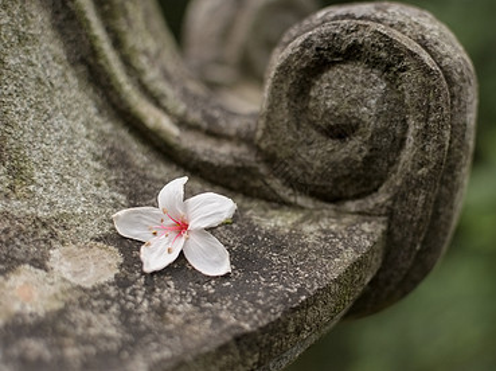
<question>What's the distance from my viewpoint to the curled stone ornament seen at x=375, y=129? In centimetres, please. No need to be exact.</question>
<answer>Approx. 47 centimetres</answer>
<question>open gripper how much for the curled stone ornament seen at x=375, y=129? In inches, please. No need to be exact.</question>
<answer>Approx. 4 inches</answer>
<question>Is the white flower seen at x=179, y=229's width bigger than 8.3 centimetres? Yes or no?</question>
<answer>No</answer>
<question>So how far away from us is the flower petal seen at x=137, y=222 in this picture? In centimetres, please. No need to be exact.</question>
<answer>Approx. 45 centimetres</answer>
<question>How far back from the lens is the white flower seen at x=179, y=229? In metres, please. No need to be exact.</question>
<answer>Approx. 0.45 metres</answer>
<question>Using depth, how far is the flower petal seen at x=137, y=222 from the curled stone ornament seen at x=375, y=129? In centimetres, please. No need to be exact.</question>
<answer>Approx. 11 centimetres</answer>
